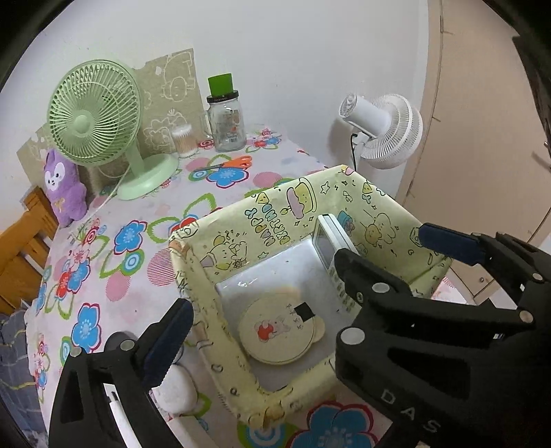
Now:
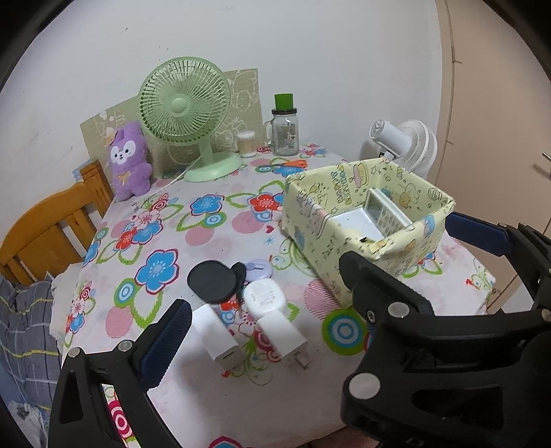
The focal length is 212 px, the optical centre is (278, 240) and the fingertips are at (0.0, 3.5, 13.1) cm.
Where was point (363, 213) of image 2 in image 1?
[312, 248]
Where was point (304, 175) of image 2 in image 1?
[198, 228]
